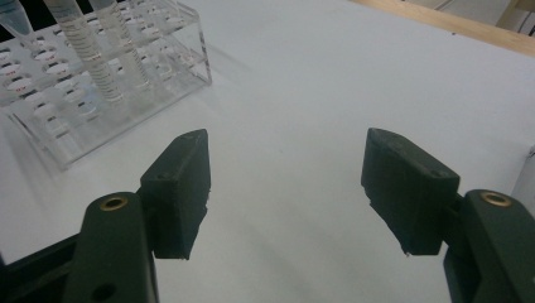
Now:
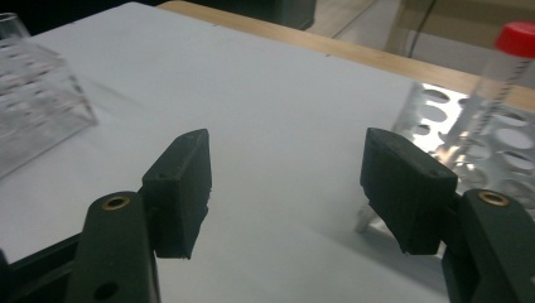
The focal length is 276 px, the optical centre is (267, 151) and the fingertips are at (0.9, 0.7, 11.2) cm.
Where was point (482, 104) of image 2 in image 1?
out of view
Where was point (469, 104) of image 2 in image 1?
out of view
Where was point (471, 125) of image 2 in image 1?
out of view
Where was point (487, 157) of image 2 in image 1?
out of view
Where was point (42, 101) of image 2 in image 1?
[171, 56]
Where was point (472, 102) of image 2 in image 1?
out of view
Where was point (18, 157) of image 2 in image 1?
[146, 107]
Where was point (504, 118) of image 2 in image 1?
out of view
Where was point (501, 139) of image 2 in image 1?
out of view
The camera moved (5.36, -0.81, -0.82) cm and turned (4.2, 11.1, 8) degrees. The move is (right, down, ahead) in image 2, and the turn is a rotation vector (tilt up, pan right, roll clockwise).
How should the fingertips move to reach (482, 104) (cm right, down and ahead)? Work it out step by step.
Match in image 1: out of view, so can't triangulate
Estimated depth: about 15.7 cm
Right of the camera: about 12.4 cm
Down from the camera: about -2.7 cm
From the fingertips = (right, down, depth) - fingertips = (12.4, -2.7, 15.7) - (0.9, 0.7, 11.2) = (11.5, -3.4, 4.5) cm
If I closed now, would that point be between the fingertips? no
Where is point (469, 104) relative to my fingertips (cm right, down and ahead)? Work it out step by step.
Match in image 1: out of view, so can't triangulate
Estimated depth: about 16.2 cm
Right of the camera: about 12.1 cm
Down from the camera: about -2.8 cm
From the fingertips = (right, down, depth) - fingertips = (12.1, -2.8, 16.2) - (0.9, 0.7, 11.2) = (11.2, -3.5, 5.0) cm
If I closed now, would that point be between the fingertips? no
